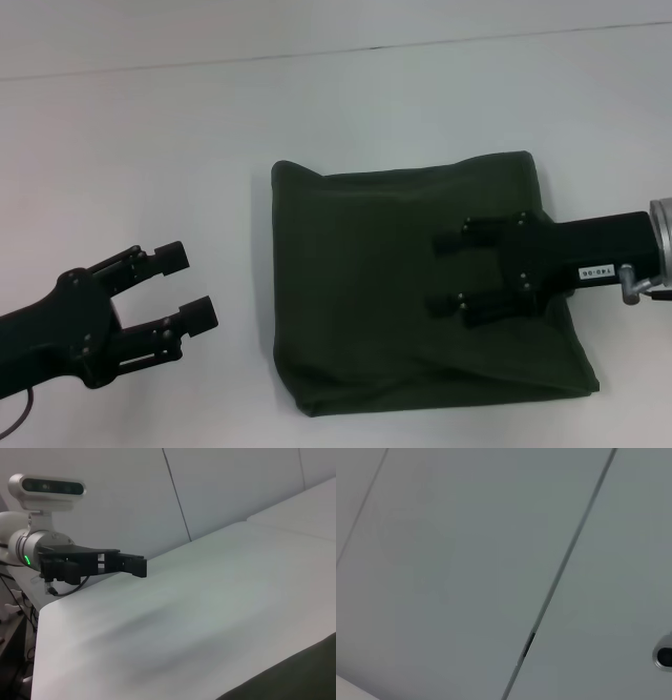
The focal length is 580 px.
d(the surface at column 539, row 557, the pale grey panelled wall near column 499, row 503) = 11.7 centimeters.
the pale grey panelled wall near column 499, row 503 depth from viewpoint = 97.3 centimeters.
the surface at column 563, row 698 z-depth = 89.0 centimeters.
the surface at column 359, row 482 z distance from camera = 106.6 centimeters.
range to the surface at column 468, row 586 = 96.9 centimeters.
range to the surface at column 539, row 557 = 93.7 centimeters.
